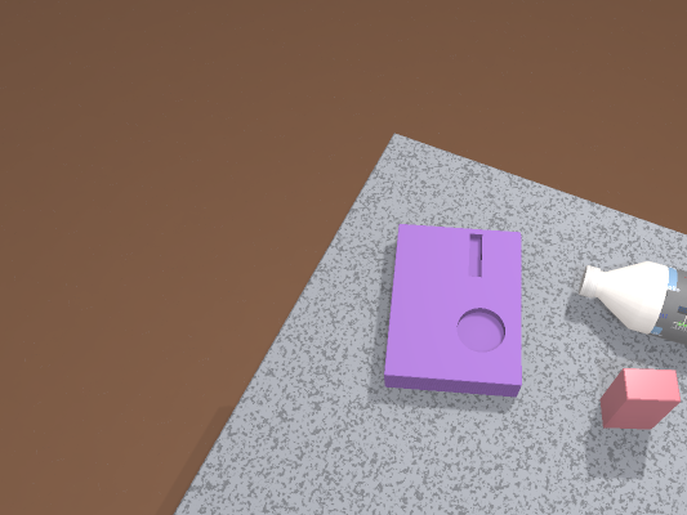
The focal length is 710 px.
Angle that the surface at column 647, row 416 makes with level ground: 90°
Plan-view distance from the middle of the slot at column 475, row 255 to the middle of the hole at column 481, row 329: 8 centimeters
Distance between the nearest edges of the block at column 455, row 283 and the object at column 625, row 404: 8 centimeters
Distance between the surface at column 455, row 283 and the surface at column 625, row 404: 19 centimeters
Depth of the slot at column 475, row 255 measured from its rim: 1 centimeter
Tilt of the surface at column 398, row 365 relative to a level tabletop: 0°
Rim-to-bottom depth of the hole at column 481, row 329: 1 centimeter
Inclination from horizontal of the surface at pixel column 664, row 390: 0°
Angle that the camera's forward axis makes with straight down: 30°
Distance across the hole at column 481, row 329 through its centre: 5 centimeters
